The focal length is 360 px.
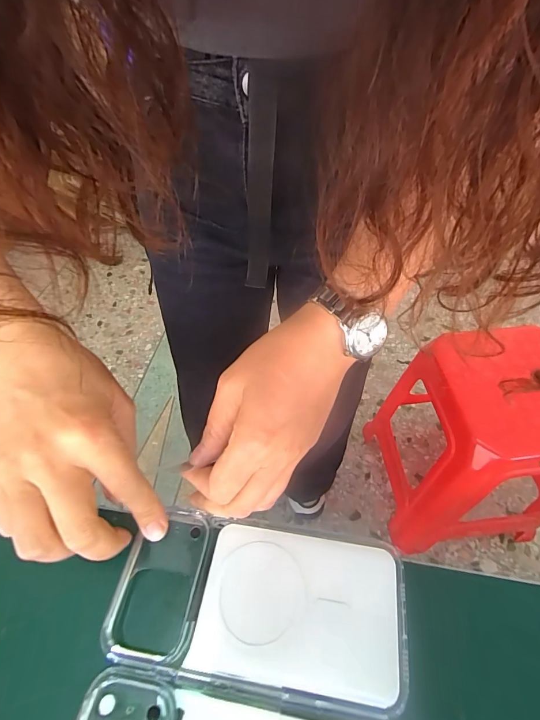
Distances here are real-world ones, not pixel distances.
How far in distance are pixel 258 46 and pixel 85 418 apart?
0.219 m

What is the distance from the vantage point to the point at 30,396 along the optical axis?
0.197 m

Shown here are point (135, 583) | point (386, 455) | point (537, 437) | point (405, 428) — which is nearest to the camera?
point (135, 583)

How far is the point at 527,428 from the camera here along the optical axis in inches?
22.75

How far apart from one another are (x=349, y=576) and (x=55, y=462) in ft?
0.573

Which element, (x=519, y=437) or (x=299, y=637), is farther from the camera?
(x=519, y=437)

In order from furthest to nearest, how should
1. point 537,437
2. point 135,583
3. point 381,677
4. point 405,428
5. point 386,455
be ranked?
point 405,428
point 386,455
point 537,437
point 135,583
point 381,677

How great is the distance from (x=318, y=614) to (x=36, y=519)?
15.7 centimetres

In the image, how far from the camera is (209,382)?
398 millimetres

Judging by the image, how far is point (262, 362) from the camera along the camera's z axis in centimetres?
21.0

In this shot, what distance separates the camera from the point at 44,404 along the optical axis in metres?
0.194

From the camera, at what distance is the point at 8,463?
18.6 cm

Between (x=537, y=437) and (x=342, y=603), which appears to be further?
(x=537, y=437)

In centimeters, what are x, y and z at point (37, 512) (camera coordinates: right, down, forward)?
(-11.6, 7.6, 18.4)

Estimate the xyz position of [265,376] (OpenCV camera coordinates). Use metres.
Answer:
(-0.002, 0.009, 0.205)

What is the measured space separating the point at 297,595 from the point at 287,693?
0.042 metres

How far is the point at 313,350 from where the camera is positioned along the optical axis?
21.0cm

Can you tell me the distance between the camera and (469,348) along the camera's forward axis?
669 millimetres

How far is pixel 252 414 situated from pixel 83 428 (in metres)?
0.088

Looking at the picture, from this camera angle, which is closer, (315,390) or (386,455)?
(315,390)

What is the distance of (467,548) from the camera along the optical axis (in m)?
0.900

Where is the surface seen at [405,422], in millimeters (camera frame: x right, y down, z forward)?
(428, 196, 1112)

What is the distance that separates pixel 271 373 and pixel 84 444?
10.5 cm
